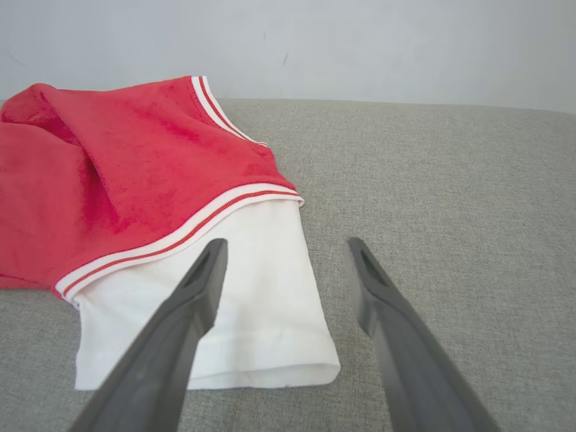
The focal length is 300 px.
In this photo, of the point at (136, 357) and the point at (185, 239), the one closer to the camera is the point at (136, 357).
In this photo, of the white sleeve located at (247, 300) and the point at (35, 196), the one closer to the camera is the white sleeve located at (247, 300).
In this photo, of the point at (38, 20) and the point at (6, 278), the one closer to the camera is the point at (6, 278).
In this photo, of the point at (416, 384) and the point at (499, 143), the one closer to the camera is the point at (416, 384).
